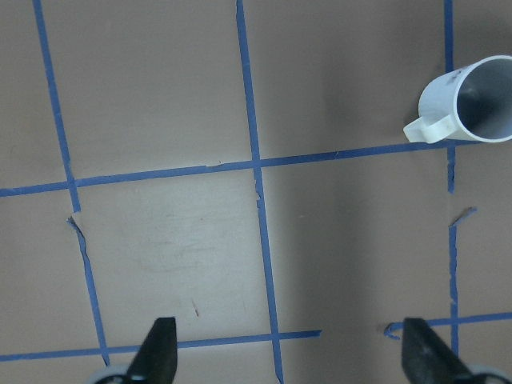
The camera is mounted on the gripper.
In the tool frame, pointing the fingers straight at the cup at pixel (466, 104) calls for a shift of 24 centimeters right and 13 centimeters up.
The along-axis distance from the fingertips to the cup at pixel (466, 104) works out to 30 centimeters.
